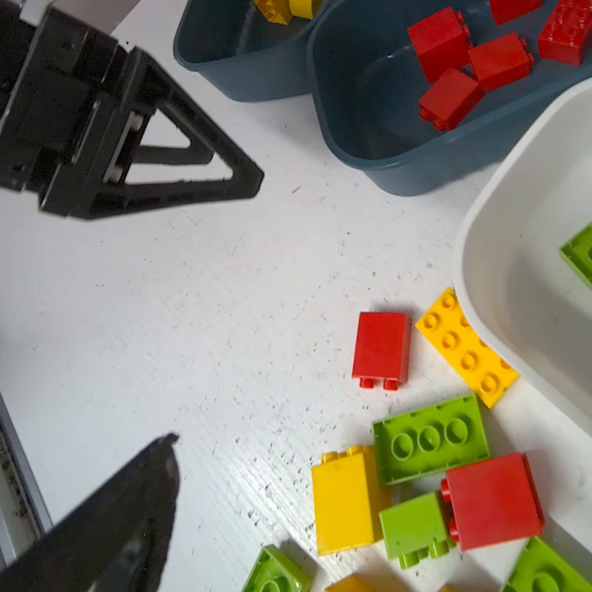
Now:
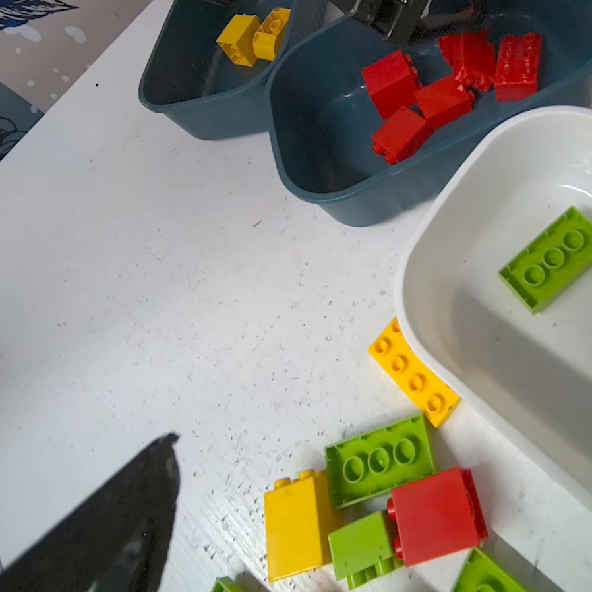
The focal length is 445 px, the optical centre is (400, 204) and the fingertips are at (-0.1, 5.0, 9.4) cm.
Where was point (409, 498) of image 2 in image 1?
[464, 480]
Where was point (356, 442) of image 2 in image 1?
[404, 419]
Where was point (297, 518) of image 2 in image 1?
[346, 493]
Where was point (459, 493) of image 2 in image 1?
[520, 479]
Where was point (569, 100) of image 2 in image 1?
out of view
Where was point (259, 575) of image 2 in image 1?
[304, 545]
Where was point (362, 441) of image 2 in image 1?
[410, 418]
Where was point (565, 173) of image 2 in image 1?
out of view
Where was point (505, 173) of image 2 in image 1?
[569, 142]
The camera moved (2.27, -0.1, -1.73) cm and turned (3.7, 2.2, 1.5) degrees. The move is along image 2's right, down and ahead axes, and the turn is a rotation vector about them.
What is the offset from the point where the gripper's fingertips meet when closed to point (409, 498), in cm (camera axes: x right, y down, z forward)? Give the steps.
Match in image 1: (464, 480)
Lens distortion: small
With the camera's turn undone = (464, 480) rotated by (-3.7, -2.2, -1.5) degrees = (457, 518)
Disparity in x = 457 - 409 = 48 px
Pixels from centre = 457 - 400 = 57 px
Depth = (focal length * move right - pixels from centre * move ahead) / disparity = (445 * 2.27 - 57 * (-1.73)) / 48 = (1010.15 - (-98.61)) / 48 = 1108.76 / 48 = 23.1 cm
Right of the camera: about 0.4 cm
Down from the camera: about 14.3 cm
Offset = (right, down, depth) - fingertips = (0.4, 14.3, 23.1) - (-0.1, 5.0, 9.4) = (0.5, 9.3, 13.7) cm
Would closing now pinch that exact spot? no
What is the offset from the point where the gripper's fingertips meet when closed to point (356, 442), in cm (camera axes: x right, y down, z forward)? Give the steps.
Match in image 1: (404, 419)
Lens distortion: small
With the camera's turn undone = (404, 419) rotated by (-3.7, -2.2, -1.5) degrees = (393, 456)
Disparity in x = 393 - 356 = 37 px
Pixels from centre = 393 - 400 = -7 px
Depth = (focal length * move right - pixels from centre * move ahead) / disparity = (445 * 2.27 - (-7) * (-1.73)) / 37 = (1010.15 - 12.11) / 37 = 998.04 / 37 = 27.0 cm
Right of the camera: about -2.7 cm
Down from the camera: about 13.6 cm
Offset = (right, down, depth) - fingertips = (-2.7, 13.6, 27.0) - (-0.1, 5.0, 9.4) = (-2.6, 8.6, 17.6) cm
Would closing now pinch that exact spot? no
